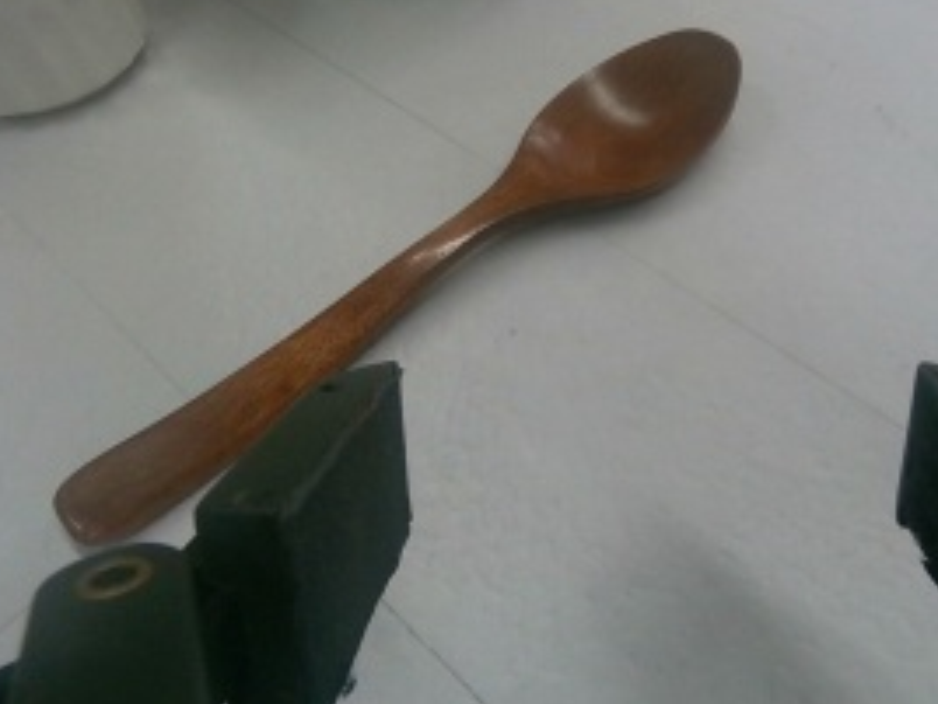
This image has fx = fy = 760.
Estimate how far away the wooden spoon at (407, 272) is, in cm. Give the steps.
Real size ≈ 18.2 cm
Edges: (57, 501), (737, 57)
Apparent size = √((737 − 57)² + (501 − 57)²) = 812 px
Depth = focal length × real size ÷ apparent size = 760 × 18.2 ÷ 812 = 17.0 cm
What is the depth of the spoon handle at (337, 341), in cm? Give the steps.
Real size ≈ 11.5 cm
Edges: (67, 529), (542, 200)
Apparent size = √((542 − 67)² + (529 − 200)²) = 578 px
Depth = focal length × real size ÷ apparent size = 760 × 11.5 ÷ 578 = 15.1 cm
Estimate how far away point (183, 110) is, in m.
0.212
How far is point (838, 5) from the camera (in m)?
0.239
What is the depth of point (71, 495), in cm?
14.0
